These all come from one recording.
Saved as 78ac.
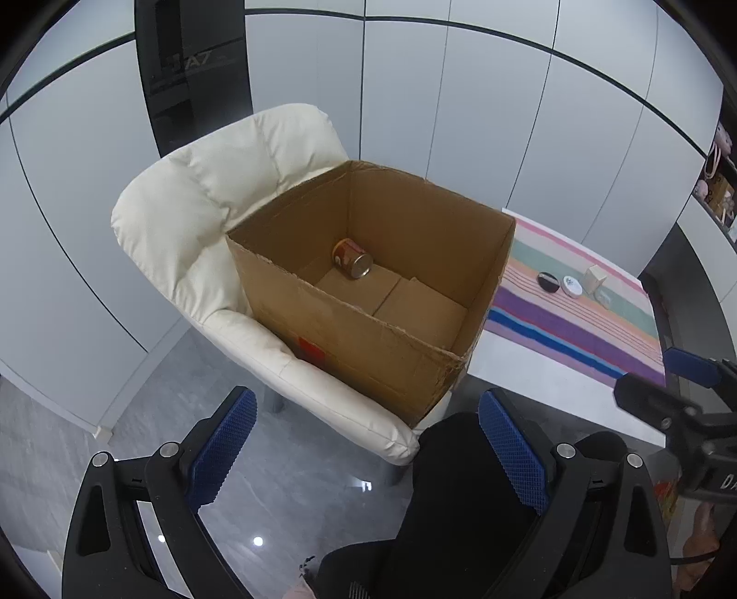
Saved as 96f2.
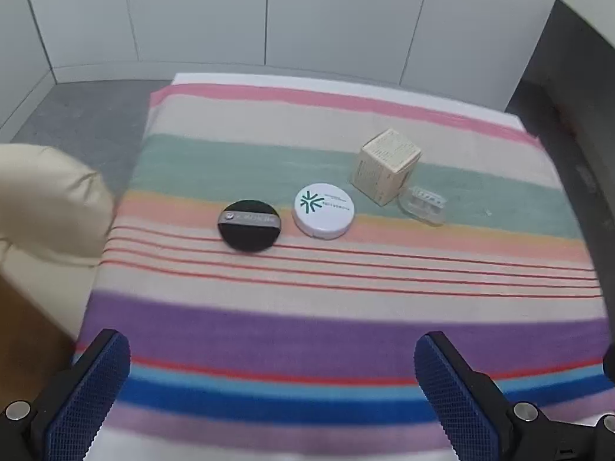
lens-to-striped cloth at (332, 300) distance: 29.7 cm
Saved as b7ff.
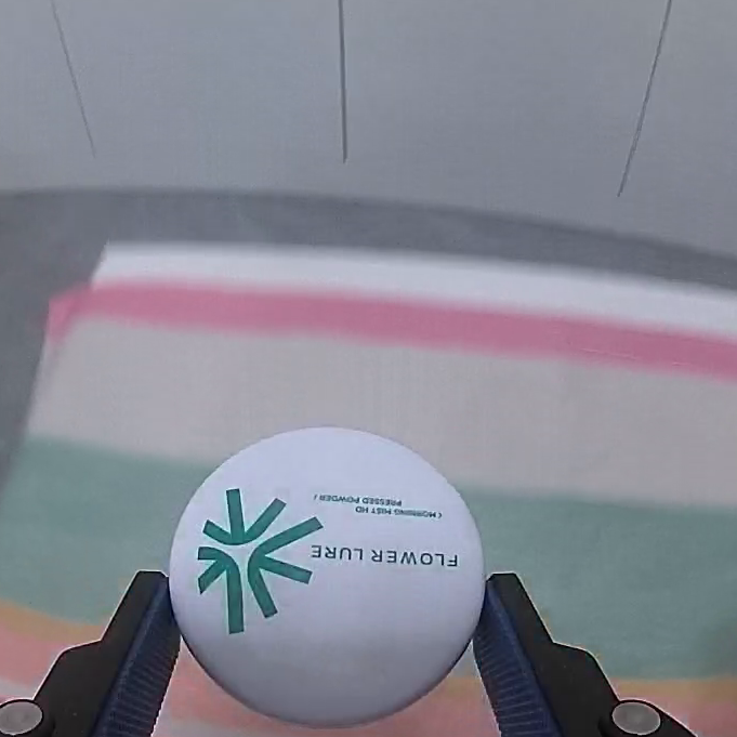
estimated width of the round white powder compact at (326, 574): 5.5 cm
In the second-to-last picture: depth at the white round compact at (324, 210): 32.7 cm
